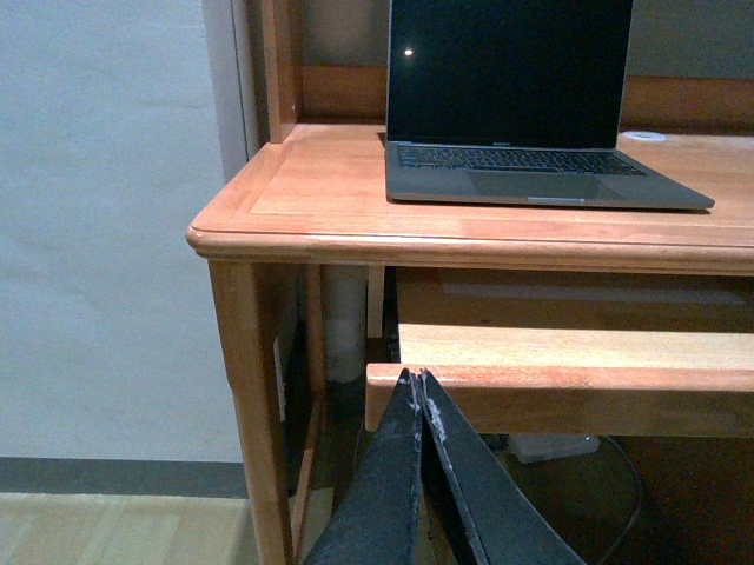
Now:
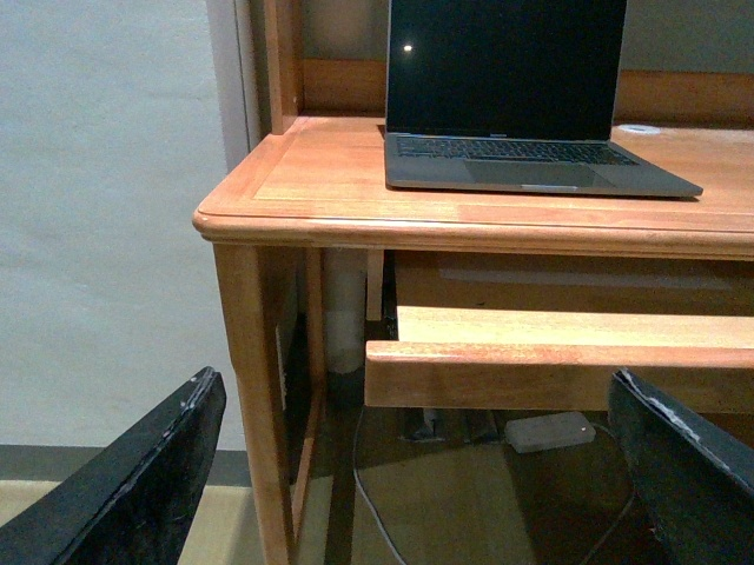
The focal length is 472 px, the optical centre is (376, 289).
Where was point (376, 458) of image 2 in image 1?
hidden
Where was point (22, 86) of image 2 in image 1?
[15, 95]
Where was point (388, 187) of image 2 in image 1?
[389, 200]
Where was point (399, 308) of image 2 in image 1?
[401, 327]
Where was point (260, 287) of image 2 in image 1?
[257, 304]
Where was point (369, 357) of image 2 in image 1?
[370, 380]
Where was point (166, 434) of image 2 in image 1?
on the gripper
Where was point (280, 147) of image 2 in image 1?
[279, 157]
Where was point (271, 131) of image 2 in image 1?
[269, 139]
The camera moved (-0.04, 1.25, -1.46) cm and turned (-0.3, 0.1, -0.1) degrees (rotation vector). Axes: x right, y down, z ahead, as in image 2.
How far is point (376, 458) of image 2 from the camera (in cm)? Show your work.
In image 1: hidden, so can't triangulate
Estimated depth ~ 106.0 cm
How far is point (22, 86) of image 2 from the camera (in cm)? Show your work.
In image 1: (15, 95)
Lens distortion: small
Corrected for the turn = (15, 95) rotated by (0.3, -0.1, 0.1) degrees = (13, 91)
Shift in x = 13 - 22 = -9 px, too small to triangulate
Estimated depth ~ 59.1 cm
